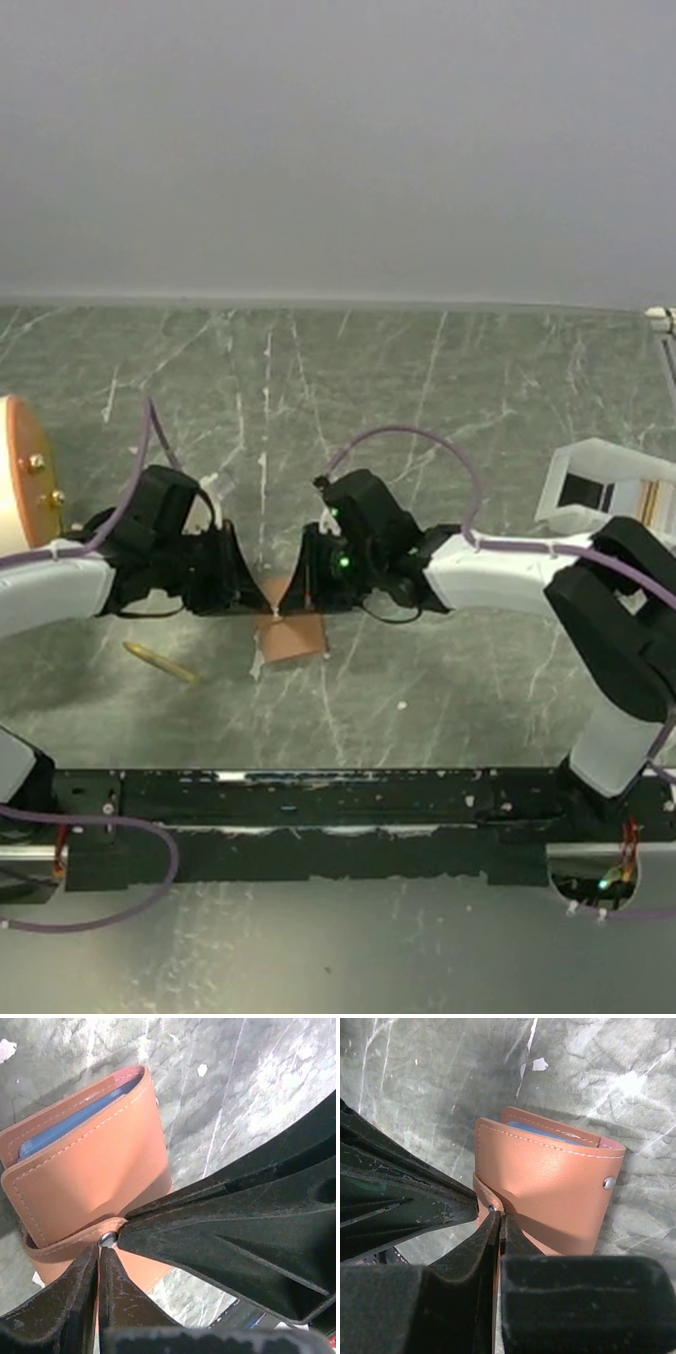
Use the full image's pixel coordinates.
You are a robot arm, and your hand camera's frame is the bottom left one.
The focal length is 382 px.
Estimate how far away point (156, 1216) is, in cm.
14.6
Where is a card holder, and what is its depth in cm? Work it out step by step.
Pixel: (86, 1172)
Opposite edges: (57, 1102), (120, 1225)
Span in the image = √((120 - 57)² + (1225 - 1102)²) = 138 px
Actual span ≈ 5.4 cm
Distance from the camera = focal length · actual span / span in the image = 382 · 5.4 / 138 = 14.9 cm
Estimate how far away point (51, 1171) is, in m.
0.136
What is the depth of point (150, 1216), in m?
0.148
